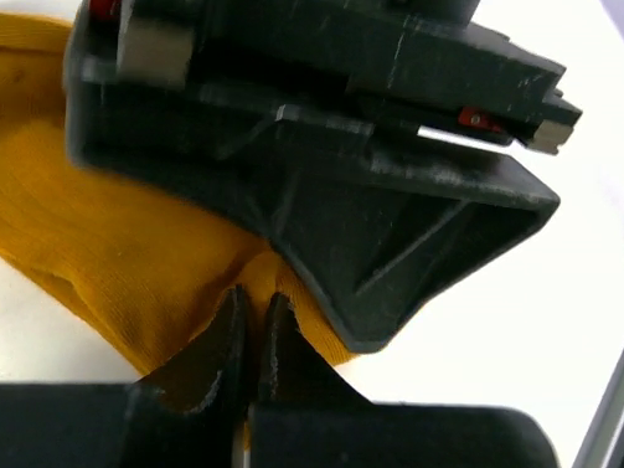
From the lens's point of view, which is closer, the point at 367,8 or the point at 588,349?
the point at 367,8

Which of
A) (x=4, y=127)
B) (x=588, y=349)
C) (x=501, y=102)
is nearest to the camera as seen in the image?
(x=501, y=102)

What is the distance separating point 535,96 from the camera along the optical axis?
9.3cm

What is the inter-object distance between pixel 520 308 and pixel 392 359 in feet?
0.309

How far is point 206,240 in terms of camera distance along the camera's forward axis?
15.5 cm

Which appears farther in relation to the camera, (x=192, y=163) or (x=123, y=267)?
(x=123, y=267)

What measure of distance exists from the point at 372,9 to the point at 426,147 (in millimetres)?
36

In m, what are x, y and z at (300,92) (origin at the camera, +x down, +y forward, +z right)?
(-0.024, 0.082, -0.002)

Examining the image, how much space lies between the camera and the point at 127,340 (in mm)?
137

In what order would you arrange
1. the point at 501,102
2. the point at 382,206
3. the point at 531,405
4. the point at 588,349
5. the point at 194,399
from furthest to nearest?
1. the point at 588,349
2. the point at 531,405
3. the point at 382,206
4. the point at 501,102
5. the point at 194,399

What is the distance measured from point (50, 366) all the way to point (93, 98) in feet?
0.308

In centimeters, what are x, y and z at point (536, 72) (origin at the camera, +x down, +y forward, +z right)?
(-2.9, 9.0, 4.0)

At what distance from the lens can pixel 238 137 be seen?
82 millimetres

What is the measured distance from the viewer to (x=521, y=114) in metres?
0.095

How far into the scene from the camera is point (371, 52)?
7.9 centimetres

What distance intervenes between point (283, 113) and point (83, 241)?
0.091 m

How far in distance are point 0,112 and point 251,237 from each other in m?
0.085

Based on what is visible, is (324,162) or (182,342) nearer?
(324,162)

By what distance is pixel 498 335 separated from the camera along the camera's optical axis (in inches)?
9.46

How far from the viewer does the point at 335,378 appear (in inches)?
3.29

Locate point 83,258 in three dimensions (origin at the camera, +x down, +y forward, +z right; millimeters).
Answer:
(7, 137, -67)

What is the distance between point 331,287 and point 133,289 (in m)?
0.059

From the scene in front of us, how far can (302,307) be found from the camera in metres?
0.150
